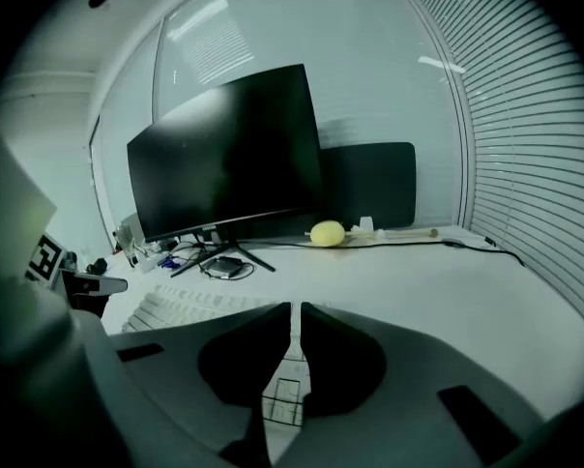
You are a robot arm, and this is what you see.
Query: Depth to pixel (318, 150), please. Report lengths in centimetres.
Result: 29.8 cm.
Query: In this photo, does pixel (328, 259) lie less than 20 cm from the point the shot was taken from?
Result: No
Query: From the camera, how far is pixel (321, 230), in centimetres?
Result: Looks like 35.9 cm.
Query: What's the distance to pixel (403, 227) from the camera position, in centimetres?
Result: I'd say 37.9 cm.
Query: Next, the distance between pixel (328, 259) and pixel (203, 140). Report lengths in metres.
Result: Close to 0.428 m.
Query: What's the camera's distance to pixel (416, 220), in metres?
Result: It's about 0.393 m away.
